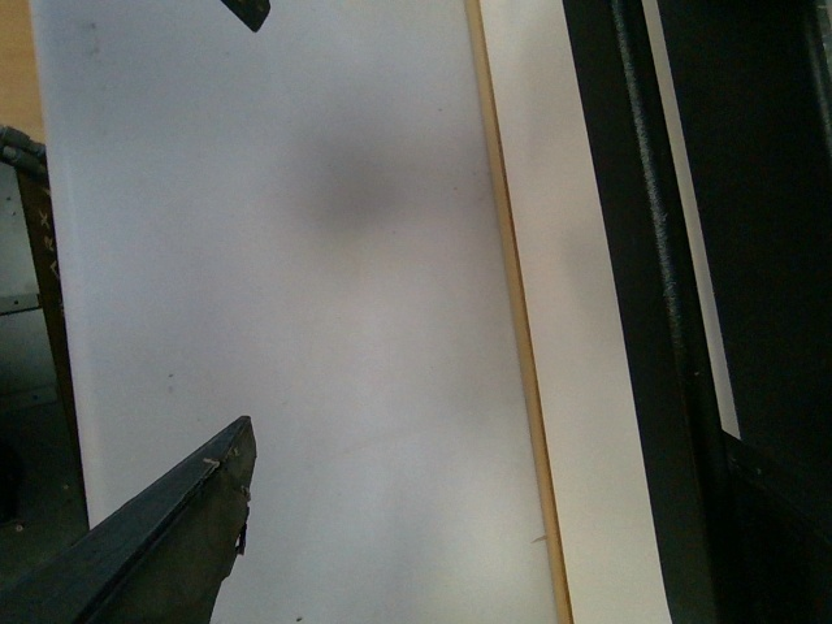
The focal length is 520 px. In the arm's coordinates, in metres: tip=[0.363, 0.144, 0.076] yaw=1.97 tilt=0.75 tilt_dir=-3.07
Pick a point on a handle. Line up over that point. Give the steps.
Handle: at (624, 260)
Going straight down, the gripper lands at: (344, 418)
Error right in the picture ≈ 0.022 m
Error up in the picture ≈ 0.031 m
Picture right, in the arm's axes = (cos(yaw), sin(yaw)) = (cos(1.97), sin(1.97)) = (-0.389, 0.921)
Picture up, in the arm's axes = (-sin(yaw), cos(yaw)) = (-0.921, -0.389)
Move = error right * picture right + error up * picture up = 0.022 * (-0.389, 0.921) + 0.031 * (-0.921, -0.389) = (-0.037, 0.008) m
Goal = tip + move = (0.363, 0.144) + (-0.037, 0.008) = (0.326, 0.152) m
Length of the move = sqrt((-0.037)^2 + 0.008^2) = 0.038 m
Lined up to begin with (within 0.02 m)? 0.038 >= 0.02, so no
